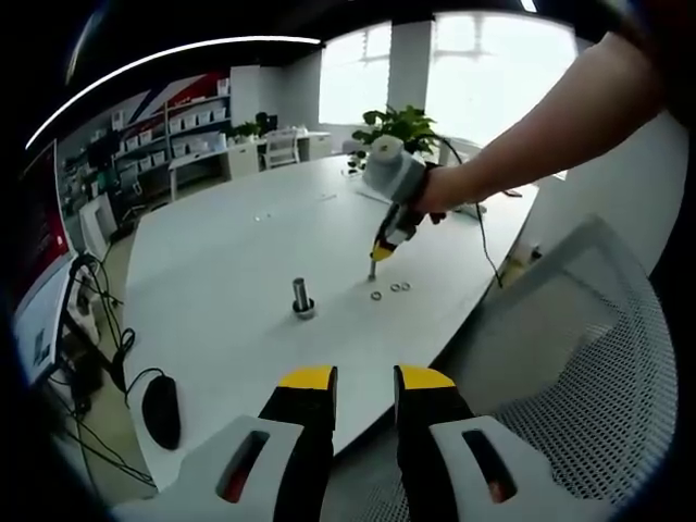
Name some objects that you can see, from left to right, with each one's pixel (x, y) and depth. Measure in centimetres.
- white storage bin: [179, 149], 350.6 cm
- white storage bin: [203, 117], 360.3 cm
- white desk: [234, 287], 39.9 cm
- green potted plant: [244, 132], 283.6 cm
- white office chair: [282, 149], 296.0 cm
- green potted plant: [411, 125], 91.7 cm

